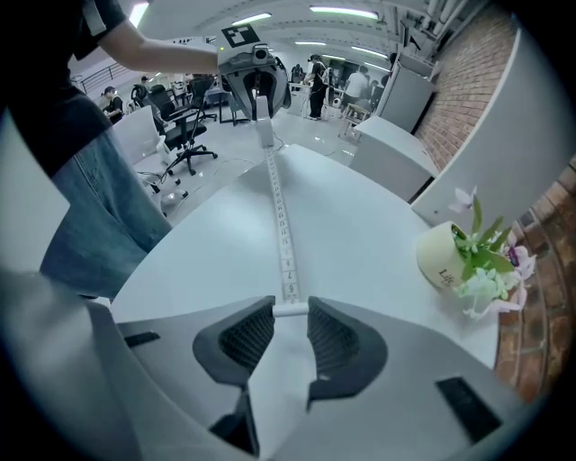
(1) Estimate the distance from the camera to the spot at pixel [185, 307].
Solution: 12.9 centimeters
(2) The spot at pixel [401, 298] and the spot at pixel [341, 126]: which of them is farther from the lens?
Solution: the spot at pixel [341, 126]
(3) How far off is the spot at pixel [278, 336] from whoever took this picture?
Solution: 13.0 centimeters
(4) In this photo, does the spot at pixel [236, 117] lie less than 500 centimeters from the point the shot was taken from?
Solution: yes
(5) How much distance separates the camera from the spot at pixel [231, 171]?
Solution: 145.1 centimeters
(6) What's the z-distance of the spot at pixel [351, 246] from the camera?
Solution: 20.1 centimeters
